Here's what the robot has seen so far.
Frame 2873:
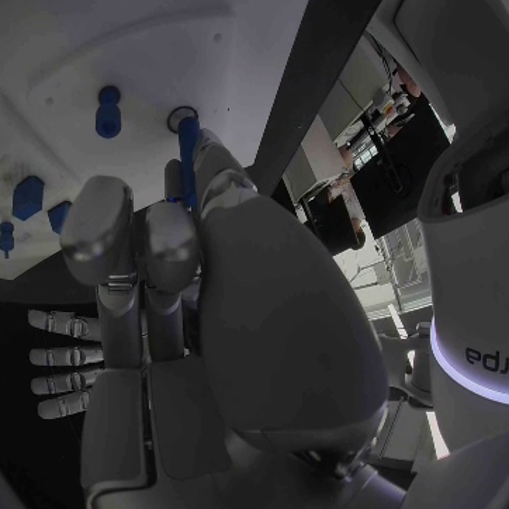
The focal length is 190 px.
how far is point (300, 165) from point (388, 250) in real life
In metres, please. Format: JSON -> {"value_m": 2.15}
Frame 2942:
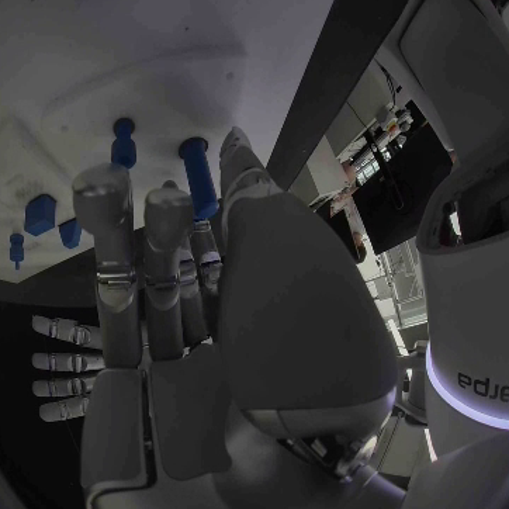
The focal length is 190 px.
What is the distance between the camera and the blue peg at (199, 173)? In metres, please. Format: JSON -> {"value_m": 0.11}
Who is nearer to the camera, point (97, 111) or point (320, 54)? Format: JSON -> {"value": "point (97, 111)"}
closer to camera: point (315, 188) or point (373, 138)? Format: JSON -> {"value": "point (373, 138)"}
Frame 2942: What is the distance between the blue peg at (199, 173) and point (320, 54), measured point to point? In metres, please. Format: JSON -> {"value_m": 0.10}
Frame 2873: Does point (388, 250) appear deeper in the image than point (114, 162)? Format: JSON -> {"value": true}
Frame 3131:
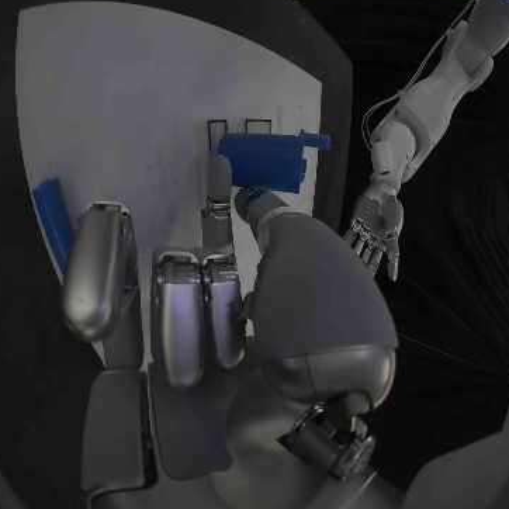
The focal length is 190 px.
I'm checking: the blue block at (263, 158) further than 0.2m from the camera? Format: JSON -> {"value": false}
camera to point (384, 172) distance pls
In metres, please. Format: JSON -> {"value_m": 0.28}
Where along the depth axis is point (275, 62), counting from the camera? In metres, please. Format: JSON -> {"value_m": 0.16}
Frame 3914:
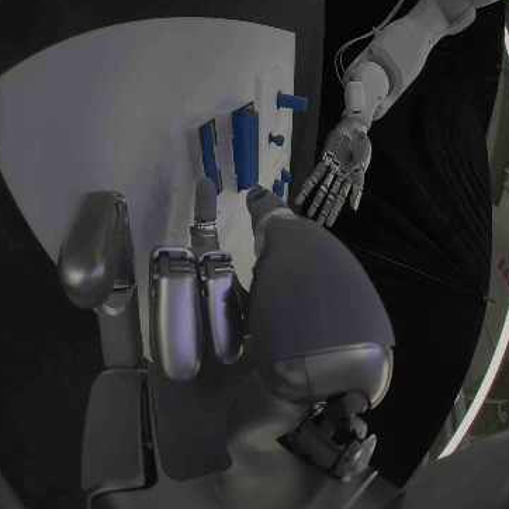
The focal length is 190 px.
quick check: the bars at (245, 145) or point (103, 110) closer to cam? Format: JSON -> {"value": "point (103, 110)"}
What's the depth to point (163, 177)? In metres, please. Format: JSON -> {"value_m": 0.12}
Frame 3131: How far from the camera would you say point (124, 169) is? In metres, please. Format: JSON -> {"value_m": 0.09}
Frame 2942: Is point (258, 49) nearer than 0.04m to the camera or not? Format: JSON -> {"value": false}
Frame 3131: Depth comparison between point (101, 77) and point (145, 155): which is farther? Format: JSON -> {"value": "point (145, 155)"}
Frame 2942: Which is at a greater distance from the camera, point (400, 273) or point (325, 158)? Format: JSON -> {"value": "point (400, 273)"}
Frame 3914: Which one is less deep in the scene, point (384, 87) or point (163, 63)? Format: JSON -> {"value": "point (163, 63)"}
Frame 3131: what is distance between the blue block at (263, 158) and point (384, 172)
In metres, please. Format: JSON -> {"value_m": 0.29}
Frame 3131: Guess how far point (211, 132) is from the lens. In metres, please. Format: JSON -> {"value_m": 0.12}
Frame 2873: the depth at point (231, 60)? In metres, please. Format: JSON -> {"value_m": 0.09}
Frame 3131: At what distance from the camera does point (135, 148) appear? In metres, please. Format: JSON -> {"value_m": 0.09}
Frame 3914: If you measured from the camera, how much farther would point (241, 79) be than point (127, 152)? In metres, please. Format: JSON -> {"value_m": 0.06}
